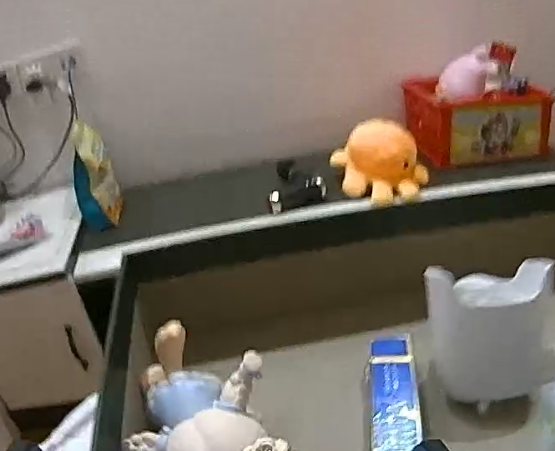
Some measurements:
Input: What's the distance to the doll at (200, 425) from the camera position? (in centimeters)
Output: 15.9
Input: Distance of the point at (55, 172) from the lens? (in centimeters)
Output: 116.4
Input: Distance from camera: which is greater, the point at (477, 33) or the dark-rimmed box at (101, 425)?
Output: point at (477, 33)
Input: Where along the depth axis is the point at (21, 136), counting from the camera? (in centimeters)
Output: 110.8
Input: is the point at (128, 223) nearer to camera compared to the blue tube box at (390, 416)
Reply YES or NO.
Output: NO
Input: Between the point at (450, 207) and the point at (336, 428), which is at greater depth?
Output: point at (450, 207)
